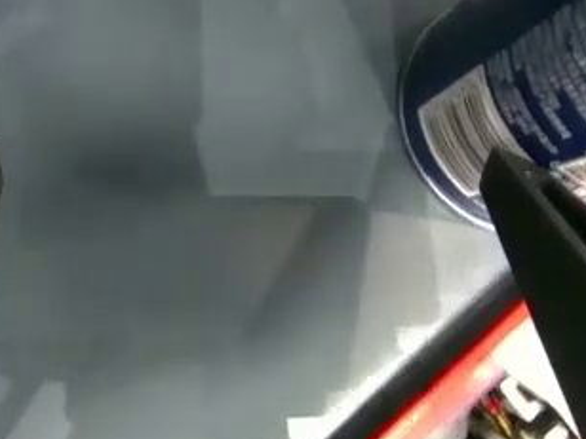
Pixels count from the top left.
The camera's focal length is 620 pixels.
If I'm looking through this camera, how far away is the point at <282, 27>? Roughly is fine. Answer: 17cm
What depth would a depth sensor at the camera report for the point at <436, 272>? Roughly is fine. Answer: 17cm
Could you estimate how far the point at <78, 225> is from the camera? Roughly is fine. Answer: 15cm
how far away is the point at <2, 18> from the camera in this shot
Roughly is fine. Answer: 16cm
